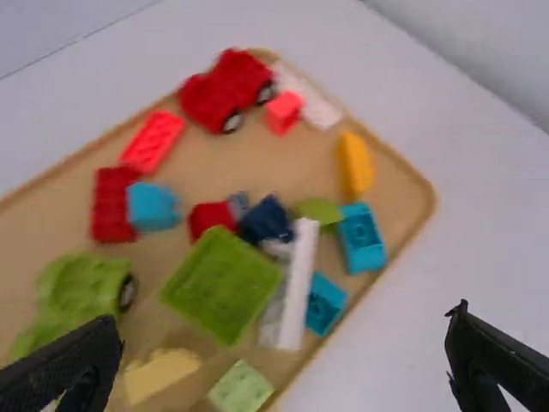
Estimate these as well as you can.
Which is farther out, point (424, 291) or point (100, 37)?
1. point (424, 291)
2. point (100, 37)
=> 2. point (100, 37)
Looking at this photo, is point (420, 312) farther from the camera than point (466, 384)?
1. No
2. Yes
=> 2. Yes
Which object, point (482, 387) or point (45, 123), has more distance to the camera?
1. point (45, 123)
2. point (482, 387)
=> 1. point (45, 123)
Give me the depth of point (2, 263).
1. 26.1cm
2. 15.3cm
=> 1. 26.1cm
